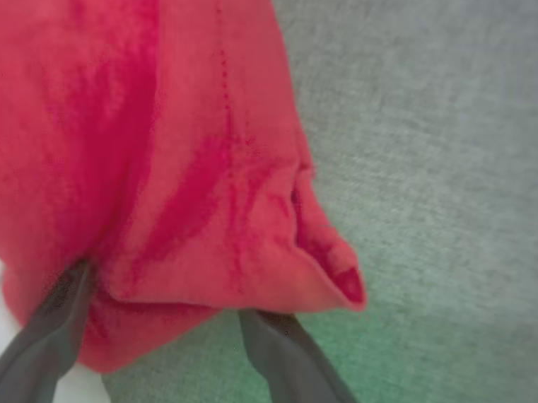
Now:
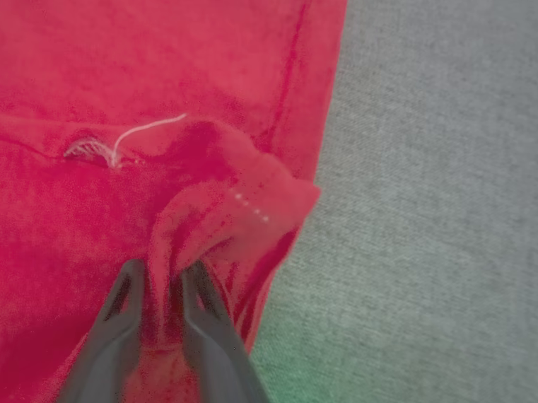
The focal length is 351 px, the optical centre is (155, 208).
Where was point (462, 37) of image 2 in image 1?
out of view
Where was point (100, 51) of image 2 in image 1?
out of view
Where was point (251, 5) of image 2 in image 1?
out of view
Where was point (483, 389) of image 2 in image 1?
out of view
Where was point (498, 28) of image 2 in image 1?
out of view
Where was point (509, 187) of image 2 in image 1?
out of view
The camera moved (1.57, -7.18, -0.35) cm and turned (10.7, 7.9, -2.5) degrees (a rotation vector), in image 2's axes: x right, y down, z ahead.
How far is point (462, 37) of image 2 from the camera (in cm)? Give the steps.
Same point in image 1: out of view, so can't triangulate
Depth by eye: about 14.3 cm
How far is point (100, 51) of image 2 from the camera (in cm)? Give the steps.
Same point in image 1: out of view, so can't triangulate
Depth by eye: about 12.9 cm
